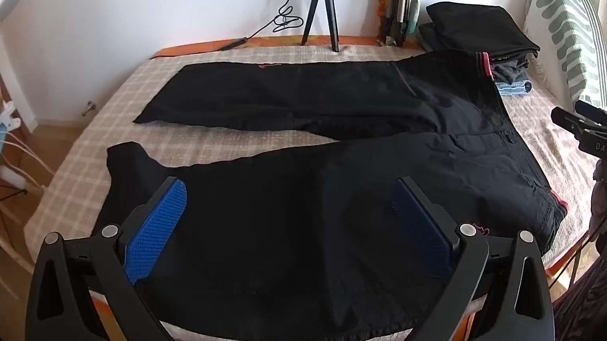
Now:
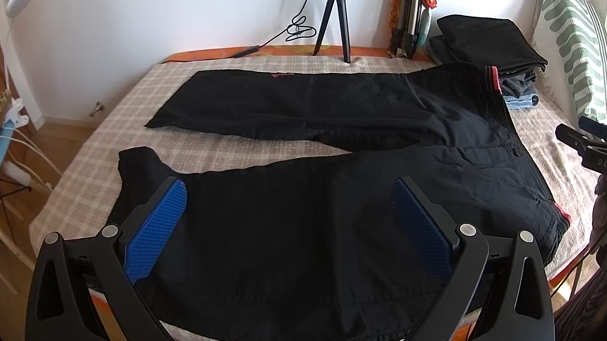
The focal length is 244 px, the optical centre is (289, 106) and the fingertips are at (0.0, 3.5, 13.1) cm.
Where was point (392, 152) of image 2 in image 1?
[382, 139]
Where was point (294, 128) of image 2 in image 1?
[281, 118]
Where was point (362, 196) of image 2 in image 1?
[351, 185]
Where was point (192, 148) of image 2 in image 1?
[180, 142]
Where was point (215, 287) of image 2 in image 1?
[206, 282]
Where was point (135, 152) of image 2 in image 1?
[122, 148]
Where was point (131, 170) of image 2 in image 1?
[119, 166]
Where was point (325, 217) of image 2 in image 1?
[313, 208]
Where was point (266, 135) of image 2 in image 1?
[253, 126]
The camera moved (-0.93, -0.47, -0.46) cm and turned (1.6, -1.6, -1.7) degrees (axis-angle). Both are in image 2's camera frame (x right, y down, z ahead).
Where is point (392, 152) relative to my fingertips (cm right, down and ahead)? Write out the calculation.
Same point in image 1: (382, 139)
Lens distortion: small
Without the rotation = (382, 139) rotated by (-1.6, 1.6, 1.7) degrees = (389, 149)
Disparity in x = 389 - 392 = -3 px, too small to triangulate
Estimated depth ~ 27.8 cm
Right of the camera ~ 12.8 cm
Down from the camera ~ 5.6 cm
Offset = (right, down, depth) - fingertips = (12.8, 5.6, 27.8) - (0.0, 3.5, 13.1) = (12.8, 2.1, 14.7) cm
Between the fingers? no
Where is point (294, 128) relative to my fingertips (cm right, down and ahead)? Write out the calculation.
Same point in image 1: (281, 118)
Lens distortion: small
Without the rotation = (281, 118) rotated by (-1.6, 1.6, 1.7) degrees = (287, 125)
Disparity in x = 287 - 294 = -7 px, too small to triangulate
Estimated depth ~ 33.4 cm
Right of the camera = (x - centre x) * depth / focal length = (294 - 289) * 33.4 / 244 = 0.7 cm
Down from the camera = (y - centre y) * depth / focal length = (128 - 106) * 33.4 / 244 = 3.0 cm
Offset = (right, down, depth) - fingertips = (0.7, 3.0, 33.4) - (0.0, 3.5, 13.1) = (0.7, -0.5, 20.3) cm
Between the fingers? no
